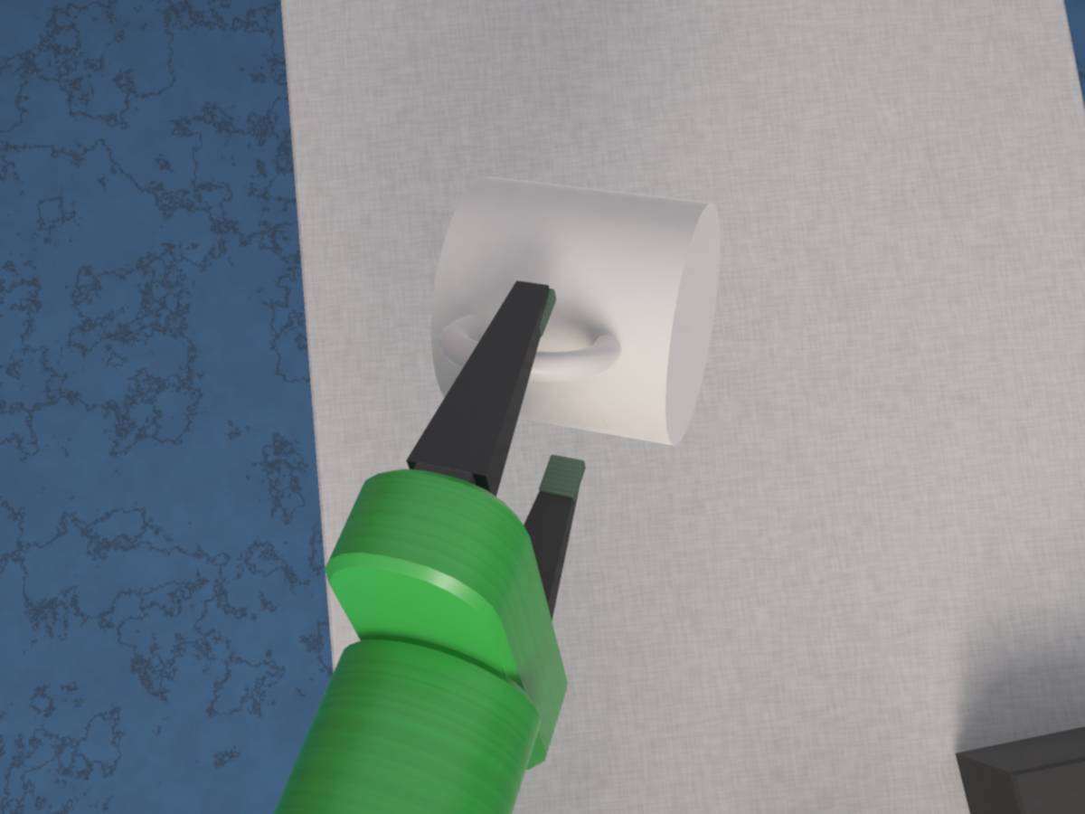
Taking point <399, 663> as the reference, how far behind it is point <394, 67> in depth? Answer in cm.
48

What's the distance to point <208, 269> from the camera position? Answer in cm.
159

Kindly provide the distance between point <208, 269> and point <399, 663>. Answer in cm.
134

